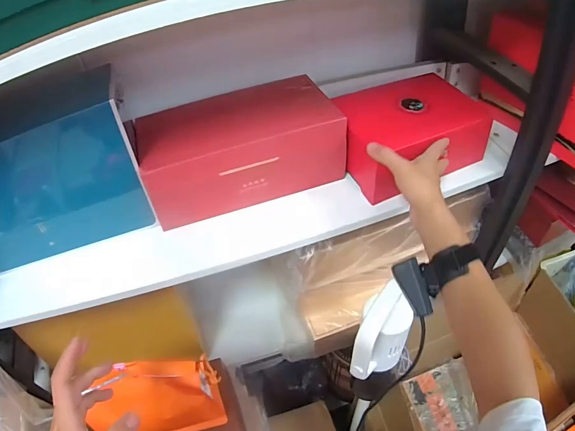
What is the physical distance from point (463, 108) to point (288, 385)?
103.3cm

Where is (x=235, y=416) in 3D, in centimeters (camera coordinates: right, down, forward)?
(-7.5, 31.4, 55.0)

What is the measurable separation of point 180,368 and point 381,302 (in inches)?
12.04

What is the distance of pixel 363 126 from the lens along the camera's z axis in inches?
21.31

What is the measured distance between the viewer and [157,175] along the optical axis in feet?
1.637

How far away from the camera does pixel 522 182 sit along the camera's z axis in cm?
60.6

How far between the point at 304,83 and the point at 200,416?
0.529m

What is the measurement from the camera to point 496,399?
0.324m

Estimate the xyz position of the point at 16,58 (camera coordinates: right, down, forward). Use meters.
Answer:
(-0.220, -0.131, 0.247)

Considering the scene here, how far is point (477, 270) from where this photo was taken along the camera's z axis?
0.380m

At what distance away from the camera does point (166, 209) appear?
1.737ft

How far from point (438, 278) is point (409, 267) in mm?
39

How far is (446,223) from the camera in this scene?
0.418 m

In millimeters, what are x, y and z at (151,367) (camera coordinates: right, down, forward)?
(-167, 191, 443)

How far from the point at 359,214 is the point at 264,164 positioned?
6.23 inches

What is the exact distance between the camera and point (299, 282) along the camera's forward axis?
0.610 metres

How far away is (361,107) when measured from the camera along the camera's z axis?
0.567 meters
